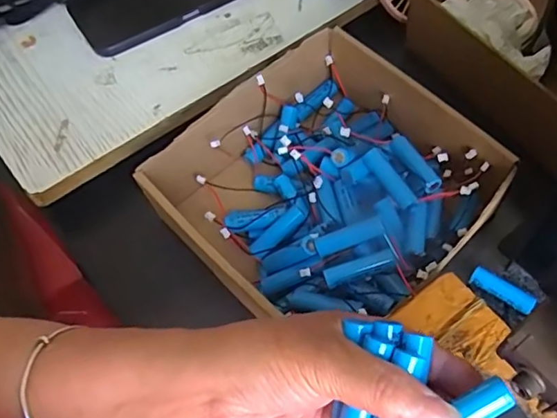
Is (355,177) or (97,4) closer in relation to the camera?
(355,177)

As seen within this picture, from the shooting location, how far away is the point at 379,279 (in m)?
0.372

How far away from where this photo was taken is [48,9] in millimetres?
544

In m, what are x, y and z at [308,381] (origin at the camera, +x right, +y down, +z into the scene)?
(0.012, 0.069, 0.221)

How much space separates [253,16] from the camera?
20.60 inches

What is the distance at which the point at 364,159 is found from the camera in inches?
16.04

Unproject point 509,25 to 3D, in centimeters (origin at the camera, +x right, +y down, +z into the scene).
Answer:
(19.7, -15.6, 46.1)

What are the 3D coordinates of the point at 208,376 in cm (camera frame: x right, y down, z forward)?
(-2.9, 7.0, 23.4)

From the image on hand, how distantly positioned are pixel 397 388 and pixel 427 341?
0.035 metres

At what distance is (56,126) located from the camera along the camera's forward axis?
0.481 m

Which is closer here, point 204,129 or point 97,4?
point 204,129

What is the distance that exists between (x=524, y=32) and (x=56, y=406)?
0.457 m

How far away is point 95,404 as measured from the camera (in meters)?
0.265

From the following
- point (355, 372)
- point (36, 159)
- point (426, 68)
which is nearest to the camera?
point (355, 372)

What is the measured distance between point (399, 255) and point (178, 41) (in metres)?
0.294

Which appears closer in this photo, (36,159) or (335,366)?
(335,366)

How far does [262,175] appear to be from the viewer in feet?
1.515

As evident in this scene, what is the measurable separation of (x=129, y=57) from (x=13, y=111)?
0.107 metres

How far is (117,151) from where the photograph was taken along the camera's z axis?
466mm

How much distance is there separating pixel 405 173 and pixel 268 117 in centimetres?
13.3

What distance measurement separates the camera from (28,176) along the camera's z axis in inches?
18.01

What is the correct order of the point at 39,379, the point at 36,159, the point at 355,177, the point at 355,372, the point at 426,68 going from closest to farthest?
1. the point at 355,372
2. the point at 39,379
3. the point at 355,177
4. the point at 36,159
5. the point at 426,68

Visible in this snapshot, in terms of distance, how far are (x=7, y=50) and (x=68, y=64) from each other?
2.27 inches
